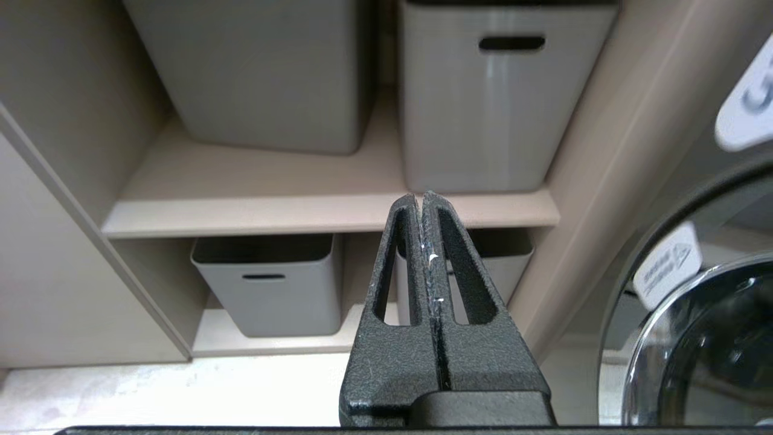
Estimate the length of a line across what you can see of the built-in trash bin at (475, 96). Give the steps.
Actual size ≈ 23.9 cm
Edges: (400, 96), (579, 96)
Size in the image = 579 - 400 = 179 px
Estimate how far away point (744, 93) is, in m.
0.311
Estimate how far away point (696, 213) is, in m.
0.374
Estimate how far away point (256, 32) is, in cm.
55.8
